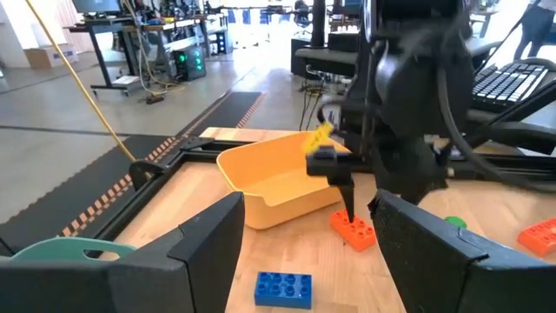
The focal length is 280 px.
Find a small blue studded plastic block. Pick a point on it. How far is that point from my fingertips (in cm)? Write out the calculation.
Where the fingertips would meet: pixel (306, 208), depth ≈ 11.0 cm
Small blue studded plastic block: pixel (282, 288), depth ≈ 31.6 cm
Ahead = object depth − fingertip depth = 31.6 − 11.0 = 20.6 cm
Right of the fingertips ≈ -0.8 cm
Down from the fingertips ≈ 12.6 cm
Distance = √(ahead² + right² + down²) = √(20.6² + (-0.8)² + 12.6²) = 24.2 cm
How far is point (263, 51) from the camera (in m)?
5.321
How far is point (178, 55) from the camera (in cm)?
439.5
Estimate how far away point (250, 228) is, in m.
0.424
